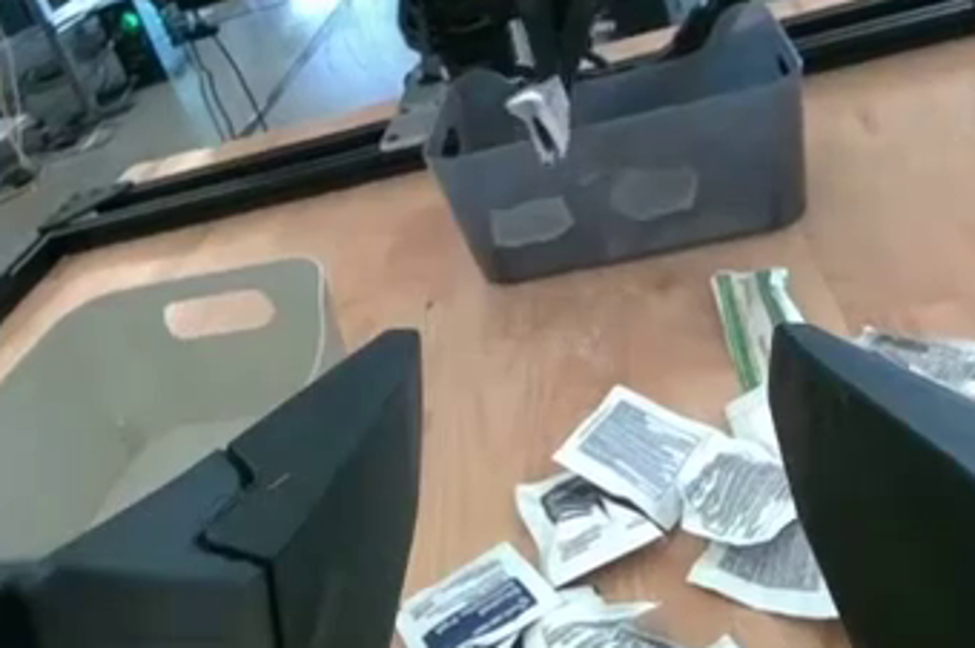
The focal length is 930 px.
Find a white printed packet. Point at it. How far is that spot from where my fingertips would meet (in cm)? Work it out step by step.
Where the fingertips would meet: pixel (589, 358), depth ≈ 11.0 cm
White printed packet: pixel (632, 442), depth ≈ 35.2 cm
Ahead = object depth - fingertip depth = 35.2 - 11.0 = 24.2 cm
Right of the fingertips ≈ 3.9 cm
Down from the fingertips ≈ 7.5 cm
Straight-line distance = √(ahead² + right² + down²) = √(24.2² + 3.9² + 7.5²) = 25.6 cm
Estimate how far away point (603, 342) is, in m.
0.433
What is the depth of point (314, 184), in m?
0.704
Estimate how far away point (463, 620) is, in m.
0.304
